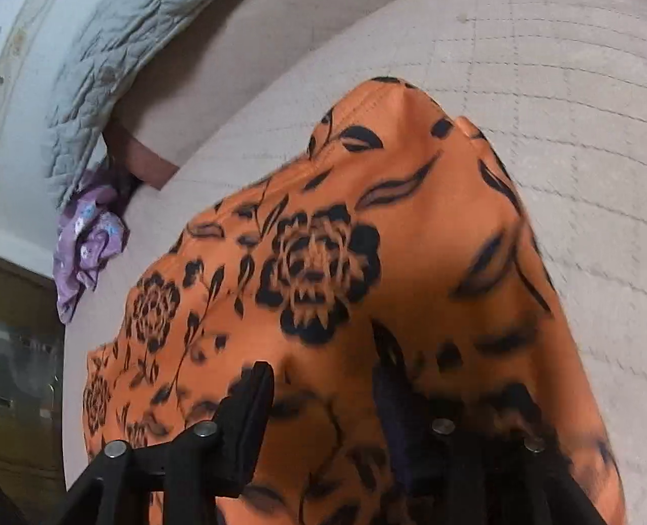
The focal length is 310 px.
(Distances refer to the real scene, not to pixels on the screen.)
Q: how far between point 214,193 and point 272,128
A: 9 cm
Q: how far between point 508,470 and point 154,216
A: 49 cm
Q: how far between point 264,201 and point 352,27
A: 29 cm
Q: Tell me how far into the scene point 373,62 sits, measured from the camera.
A: 24 cm
